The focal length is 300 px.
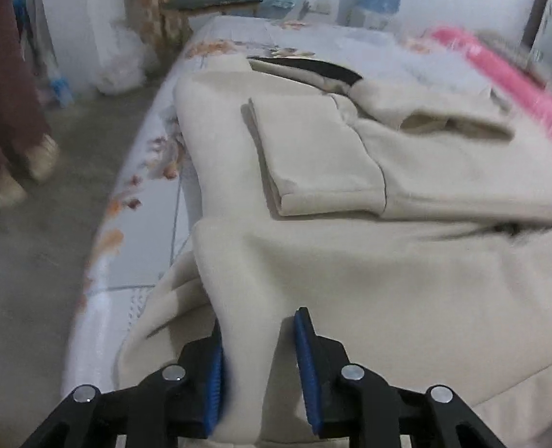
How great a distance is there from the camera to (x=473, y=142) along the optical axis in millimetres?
229

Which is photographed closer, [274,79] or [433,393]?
[433,393]

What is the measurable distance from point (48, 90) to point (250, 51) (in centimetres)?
151.7

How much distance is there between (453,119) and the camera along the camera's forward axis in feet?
0.758

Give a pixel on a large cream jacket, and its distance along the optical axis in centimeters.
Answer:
(407, 247), 15.0 centimeters

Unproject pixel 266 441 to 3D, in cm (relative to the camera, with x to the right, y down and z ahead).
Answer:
(-0.3, 8.2, 9.0)

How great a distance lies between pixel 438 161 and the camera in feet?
0.630

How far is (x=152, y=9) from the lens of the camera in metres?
1.270

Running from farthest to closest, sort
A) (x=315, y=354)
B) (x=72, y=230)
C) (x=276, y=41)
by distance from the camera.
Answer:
(x=72, y=230)
(x=276, y=41)
(x=315, y=354)

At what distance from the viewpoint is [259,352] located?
0.101 m

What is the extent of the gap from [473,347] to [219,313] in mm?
126

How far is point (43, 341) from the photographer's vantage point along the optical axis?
0.517 meters

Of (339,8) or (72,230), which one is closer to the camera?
(72,230)

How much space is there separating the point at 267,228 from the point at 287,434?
0.095 meters

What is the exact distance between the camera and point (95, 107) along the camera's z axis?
115.9cm

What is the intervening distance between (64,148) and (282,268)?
1.243 m

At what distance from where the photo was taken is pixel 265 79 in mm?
232

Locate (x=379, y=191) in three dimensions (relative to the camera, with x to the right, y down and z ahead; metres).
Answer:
(0.058, -0.019, 0.161)
